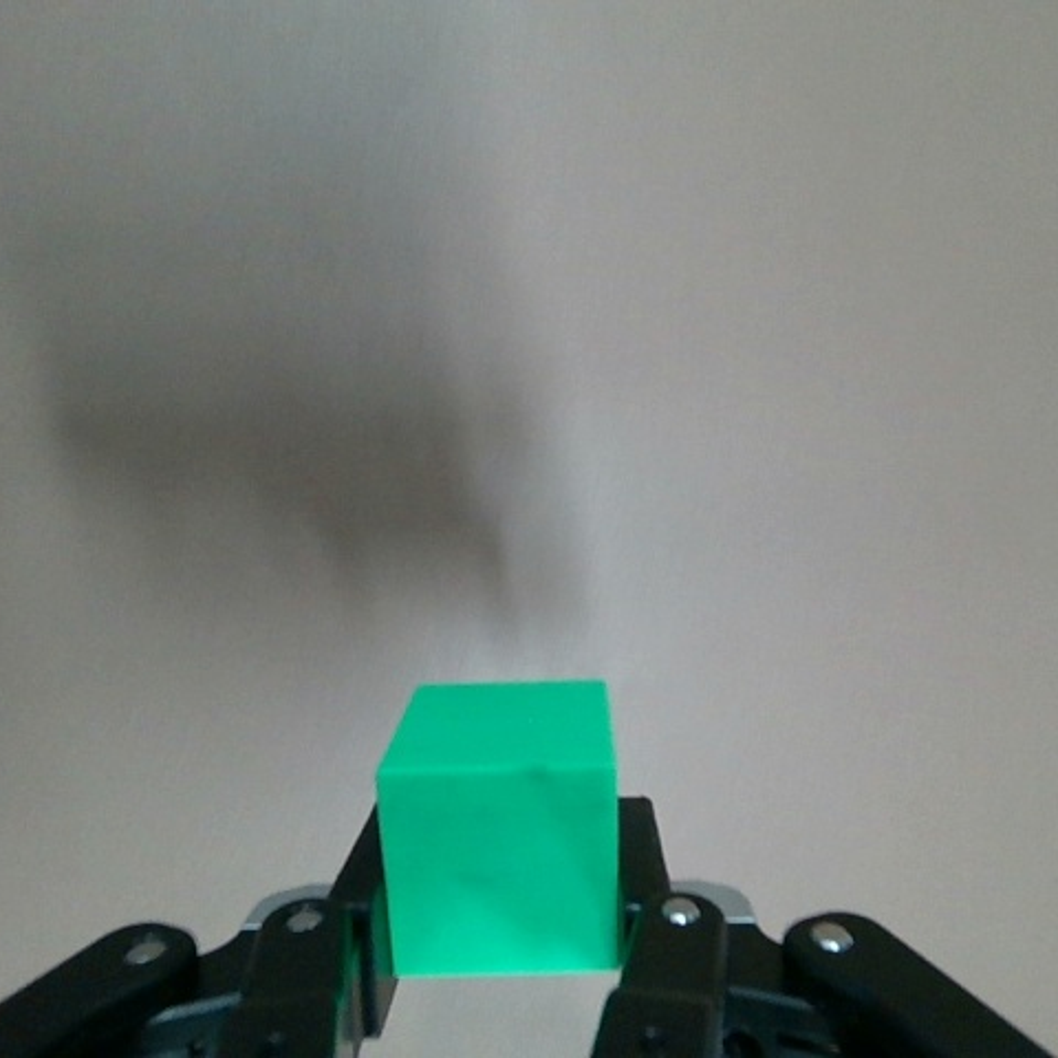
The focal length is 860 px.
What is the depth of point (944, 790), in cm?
28.5
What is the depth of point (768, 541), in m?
0.269
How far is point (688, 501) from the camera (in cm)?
26.4
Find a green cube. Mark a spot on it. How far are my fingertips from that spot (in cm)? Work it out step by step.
Where the fingertips would meet: pixel (513, 843), depth ~ 16.4 cm
Green cube: pixel (501, 827), depth ~ 12.1 cm
Ahead = object depth - fingertip depth = 12.1 - 16.4 = -4.3 cm
Right of the fingertips ~ 0.1 cm
Down from the fingertips ~ -1.8 cm
Total distance = sqrt(ahead**2 + right**2 + down**2) = sqrt((-4.3)**2 + 0.1**2 + (-1.8)**2) = 4.7 cm
